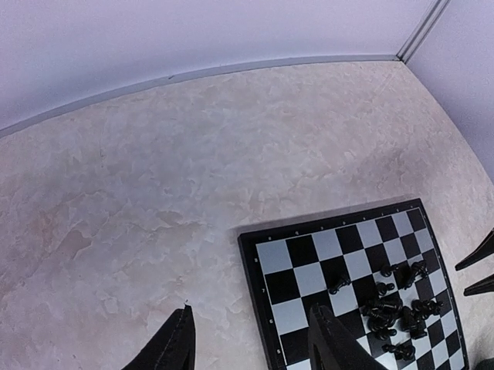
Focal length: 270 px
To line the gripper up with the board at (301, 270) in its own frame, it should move 5.5cm to the right and 11.1cm down.
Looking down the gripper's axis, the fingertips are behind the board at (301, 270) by 14.2cm.
